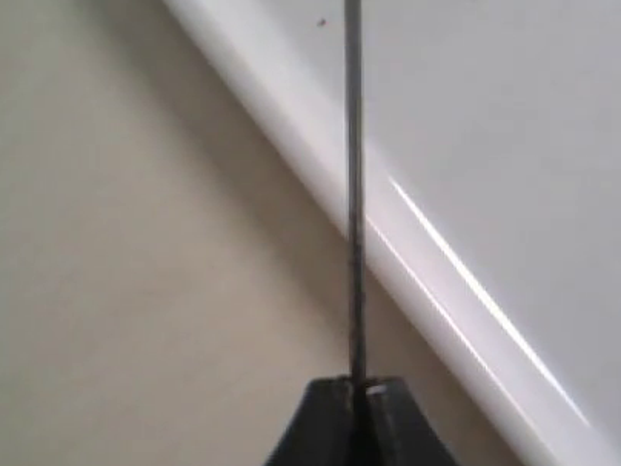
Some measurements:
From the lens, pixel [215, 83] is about 17.8 cm away.
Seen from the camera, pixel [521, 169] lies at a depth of 17.0 cm.
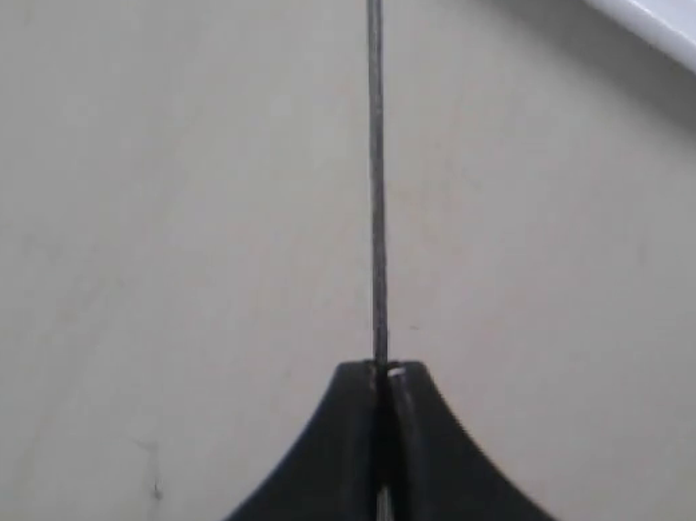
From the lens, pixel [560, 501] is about 23.2 cm away.
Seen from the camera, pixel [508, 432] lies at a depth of 23.1 cm.
